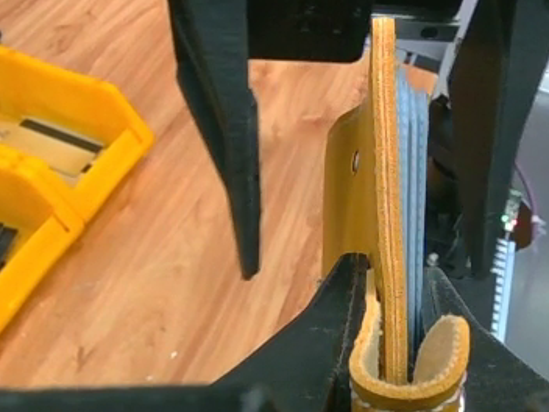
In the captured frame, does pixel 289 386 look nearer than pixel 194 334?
Yes

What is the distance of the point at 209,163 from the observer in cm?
72.6

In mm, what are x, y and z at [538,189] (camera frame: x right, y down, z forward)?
(307, -19, 744)

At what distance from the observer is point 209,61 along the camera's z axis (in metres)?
0.163

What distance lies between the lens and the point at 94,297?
616 millimetres

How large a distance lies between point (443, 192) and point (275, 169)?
18.1 cm

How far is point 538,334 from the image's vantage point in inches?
24.39

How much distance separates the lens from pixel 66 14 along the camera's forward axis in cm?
85.6

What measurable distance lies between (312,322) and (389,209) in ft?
0.070

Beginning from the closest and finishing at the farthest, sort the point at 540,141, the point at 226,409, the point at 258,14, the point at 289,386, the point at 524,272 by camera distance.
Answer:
the point at 226,409, the point at 289,386, the point at 258,14, the point at 524,272, the point at 540,141

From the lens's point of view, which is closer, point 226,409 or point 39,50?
point 226,409

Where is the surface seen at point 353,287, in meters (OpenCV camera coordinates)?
(0.015, 0.015, 0.122)

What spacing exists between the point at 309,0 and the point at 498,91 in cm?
6.1

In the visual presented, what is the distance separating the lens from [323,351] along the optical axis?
0.305ft

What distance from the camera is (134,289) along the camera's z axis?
24.59 inches

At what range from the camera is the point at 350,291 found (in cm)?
12.0

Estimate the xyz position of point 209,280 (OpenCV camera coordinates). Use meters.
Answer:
(-0.055, 0.067, 0.636)

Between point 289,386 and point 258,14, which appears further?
point 258,14

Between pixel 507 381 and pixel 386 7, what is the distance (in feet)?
0.497

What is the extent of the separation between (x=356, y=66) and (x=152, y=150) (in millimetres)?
284

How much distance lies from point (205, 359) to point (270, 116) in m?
0.305

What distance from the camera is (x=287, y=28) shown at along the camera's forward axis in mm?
204

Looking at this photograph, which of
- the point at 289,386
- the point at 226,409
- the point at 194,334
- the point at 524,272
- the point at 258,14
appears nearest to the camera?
the point at 226,409
